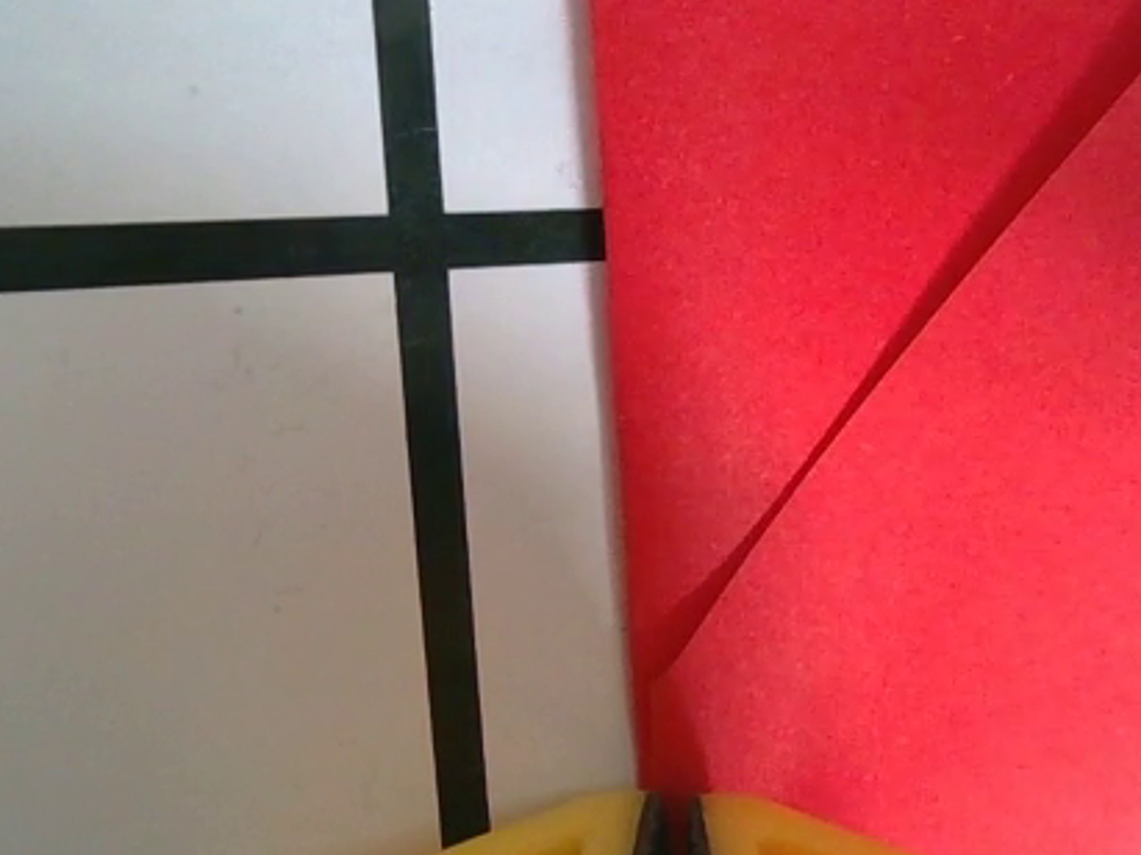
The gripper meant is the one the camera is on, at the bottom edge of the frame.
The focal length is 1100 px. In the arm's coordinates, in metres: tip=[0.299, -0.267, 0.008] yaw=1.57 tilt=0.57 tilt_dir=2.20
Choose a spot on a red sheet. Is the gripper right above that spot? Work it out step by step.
Red sheet: at (1109, 576)
Where the gripper would land: (672, 842)
Offset right in the image ≈ 0.047 m
Offset up in the image ≈ 0.019 m
Image right, in the arm's axes = (cos(yaw), sin(yaw)) = (cos(1.57), sin(1.57)) = (0.001, 1.000)
Image up, in the arm's axes = (-sin(yaw), cos(yaw)) = (-1.000, 0.001)
Move = offset right × image right + offset up × image up = 0.047 × (0.001, 1.000) + 0.019 × (-1.000, 0.001) = (-0.019, 0.047) m
Target = tip + move = (0.299, -0.267) + (-0.019, 0.047) = (0.280, -0.220) m
Length of the move = √((-0.019)² + 0.047²) = 0.051 m
Lined up (within 0.02 m)? 0.051 ≥ 0.02, so no
